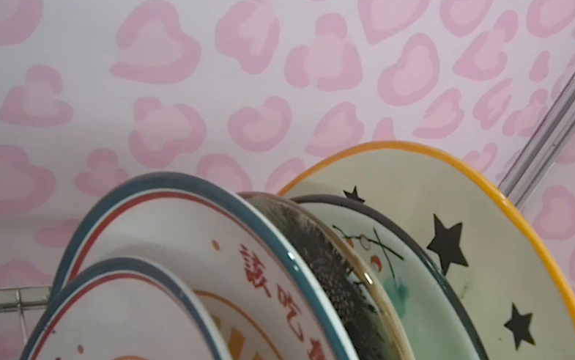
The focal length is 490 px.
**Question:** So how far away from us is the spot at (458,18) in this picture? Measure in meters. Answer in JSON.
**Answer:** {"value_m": 0.484}

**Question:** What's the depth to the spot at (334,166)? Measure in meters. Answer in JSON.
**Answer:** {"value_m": 0.215}

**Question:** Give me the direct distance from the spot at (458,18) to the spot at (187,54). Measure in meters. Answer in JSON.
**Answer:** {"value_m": 0.255}

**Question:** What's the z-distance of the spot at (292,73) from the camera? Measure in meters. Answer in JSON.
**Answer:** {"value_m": 0.466}

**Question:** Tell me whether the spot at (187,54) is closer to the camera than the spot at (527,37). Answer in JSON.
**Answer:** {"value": true}

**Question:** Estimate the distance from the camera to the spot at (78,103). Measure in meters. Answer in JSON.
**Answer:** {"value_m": 0.427}

